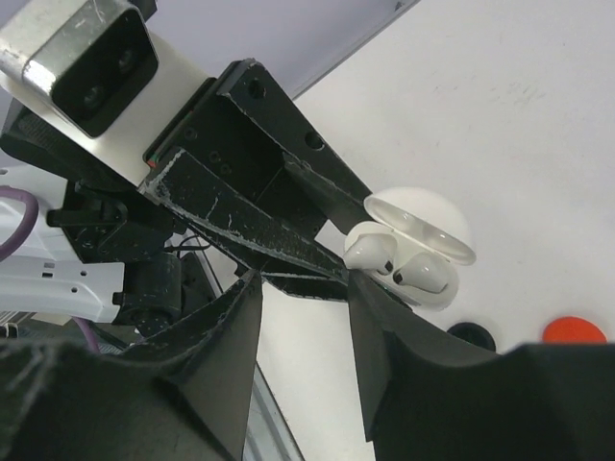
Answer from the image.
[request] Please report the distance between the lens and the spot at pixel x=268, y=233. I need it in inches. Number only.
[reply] 6.3
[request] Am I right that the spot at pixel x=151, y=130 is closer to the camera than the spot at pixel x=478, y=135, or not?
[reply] yes
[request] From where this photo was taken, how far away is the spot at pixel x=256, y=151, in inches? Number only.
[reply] 7.0
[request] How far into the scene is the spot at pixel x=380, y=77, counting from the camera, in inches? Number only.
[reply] 22.6
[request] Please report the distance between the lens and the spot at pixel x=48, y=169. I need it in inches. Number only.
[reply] 8.5
